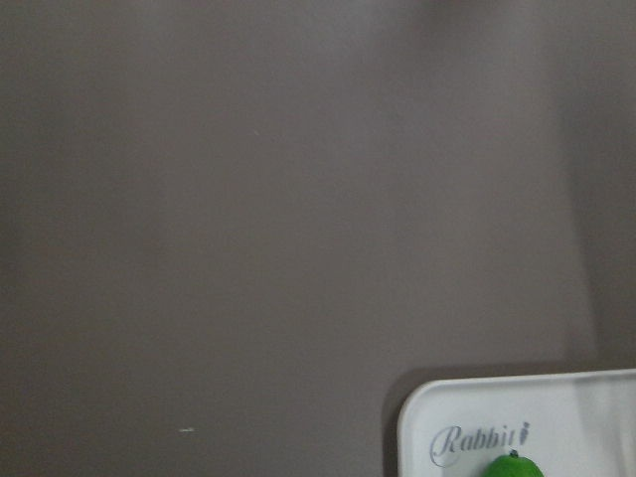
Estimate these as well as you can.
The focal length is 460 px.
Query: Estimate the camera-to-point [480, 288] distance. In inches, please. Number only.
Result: 14.2
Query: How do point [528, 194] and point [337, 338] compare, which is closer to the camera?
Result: point [337, 338]
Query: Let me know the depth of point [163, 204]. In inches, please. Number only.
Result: 11.7
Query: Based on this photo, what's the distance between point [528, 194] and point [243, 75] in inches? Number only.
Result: 9.7
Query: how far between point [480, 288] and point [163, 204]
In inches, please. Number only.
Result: 9.6
